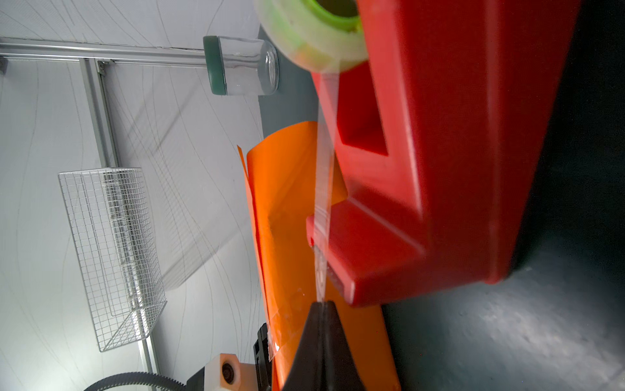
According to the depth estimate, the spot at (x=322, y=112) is 0.086 m from the camera.
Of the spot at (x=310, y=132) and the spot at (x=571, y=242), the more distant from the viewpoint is the spot at (x=310, y=132).
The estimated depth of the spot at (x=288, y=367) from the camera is 0.142 m.
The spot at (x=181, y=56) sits 0.601 m from the camera.
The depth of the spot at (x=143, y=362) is 0.628 m.
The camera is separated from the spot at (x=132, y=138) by 0.590 m.
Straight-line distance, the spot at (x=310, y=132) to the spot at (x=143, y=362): 0.851 m.
